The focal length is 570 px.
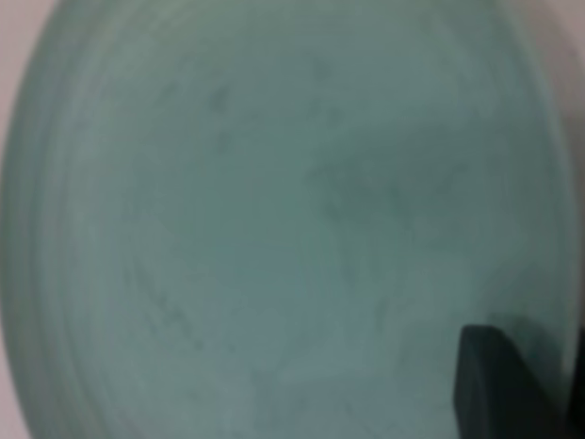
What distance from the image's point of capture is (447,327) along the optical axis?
0.126 m

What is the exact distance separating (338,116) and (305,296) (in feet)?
0.147

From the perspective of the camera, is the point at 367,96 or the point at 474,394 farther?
the point at 367,96

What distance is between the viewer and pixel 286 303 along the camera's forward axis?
0.145 m

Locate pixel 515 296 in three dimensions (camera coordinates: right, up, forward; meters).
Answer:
(0.046, -0.016, 0.119)

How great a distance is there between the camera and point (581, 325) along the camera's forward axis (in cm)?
11.5

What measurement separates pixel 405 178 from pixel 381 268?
0.84 inches

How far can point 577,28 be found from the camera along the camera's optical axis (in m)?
0.123

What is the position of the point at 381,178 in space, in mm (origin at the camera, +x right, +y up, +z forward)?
(20, 9, 133)

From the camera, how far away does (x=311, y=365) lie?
0.141m

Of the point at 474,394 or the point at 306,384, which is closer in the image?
the point at 474,394

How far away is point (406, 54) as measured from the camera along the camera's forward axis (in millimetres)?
131

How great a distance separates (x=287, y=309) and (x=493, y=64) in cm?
7.4

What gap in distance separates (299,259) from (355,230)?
0.056ft

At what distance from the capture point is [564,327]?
4.51 inches

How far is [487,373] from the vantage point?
0.332ft

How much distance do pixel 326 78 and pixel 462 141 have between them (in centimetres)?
3.7

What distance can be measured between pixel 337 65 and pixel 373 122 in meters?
0.018

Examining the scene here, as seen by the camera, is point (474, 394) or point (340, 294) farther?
point (340, 294)

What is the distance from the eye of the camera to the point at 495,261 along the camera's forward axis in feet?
0.397

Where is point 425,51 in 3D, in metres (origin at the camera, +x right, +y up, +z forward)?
(0.030, 0.038, 0.129)
